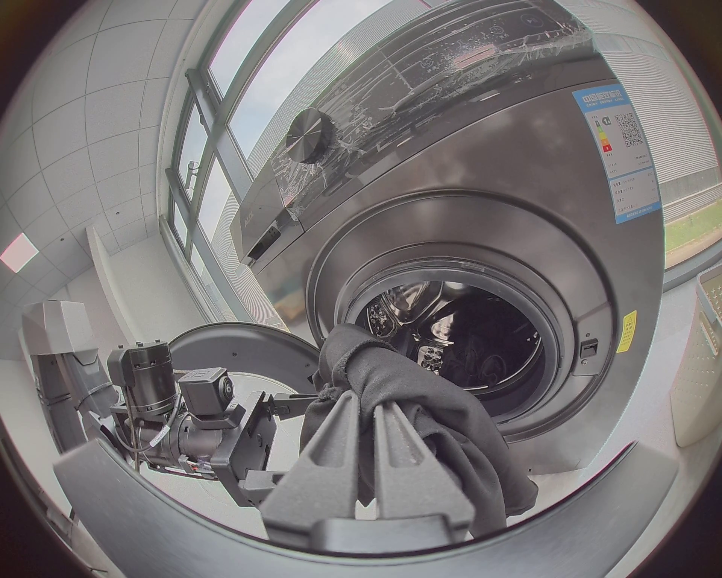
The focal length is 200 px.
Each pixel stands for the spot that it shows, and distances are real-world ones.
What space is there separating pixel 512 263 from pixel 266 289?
0.405m

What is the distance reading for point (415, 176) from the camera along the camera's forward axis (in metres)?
0.153

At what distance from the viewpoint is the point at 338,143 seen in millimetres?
161

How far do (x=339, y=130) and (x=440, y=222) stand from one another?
13.2 centimetres

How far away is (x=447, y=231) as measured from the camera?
171 millimetres

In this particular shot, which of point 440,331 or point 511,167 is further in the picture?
point 440,331

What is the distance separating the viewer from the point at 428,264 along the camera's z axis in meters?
0.194

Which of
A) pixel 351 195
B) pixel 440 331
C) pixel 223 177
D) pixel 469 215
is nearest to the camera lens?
pixel 469 215

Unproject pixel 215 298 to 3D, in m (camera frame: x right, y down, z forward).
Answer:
(-2.421, 0.172, 2.783)

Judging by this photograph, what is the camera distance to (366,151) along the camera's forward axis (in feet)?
0.509

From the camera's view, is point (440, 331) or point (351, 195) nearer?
point (351, 195)

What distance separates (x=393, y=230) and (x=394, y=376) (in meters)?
0.154

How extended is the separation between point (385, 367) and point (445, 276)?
0.445 feet

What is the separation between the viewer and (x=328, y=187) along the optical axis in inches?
7.66

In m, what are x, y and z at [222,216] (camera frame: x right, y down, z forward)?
(-1.366, -0.713, 1.604)

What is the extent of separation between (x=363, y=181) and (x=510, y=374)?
1.288 ft

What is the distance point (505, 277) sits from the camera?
0.518ft

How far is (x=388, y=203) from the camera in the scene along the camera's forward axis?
0.179 metres

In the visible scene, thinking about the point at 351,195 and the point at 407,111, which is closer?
the point at 407,111

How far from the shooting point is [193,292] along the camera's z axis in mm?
2732

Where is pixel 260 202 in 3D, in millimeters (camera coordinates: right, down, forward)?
(-154, -131, 262)

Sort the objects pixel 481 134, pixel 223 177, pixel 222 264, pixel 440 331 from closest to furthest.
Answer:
pixel 481 134 < pixel 440 331 < pixel 223 177 < pixel 222 264

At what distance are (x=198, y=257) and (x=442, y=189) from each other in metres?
3.529
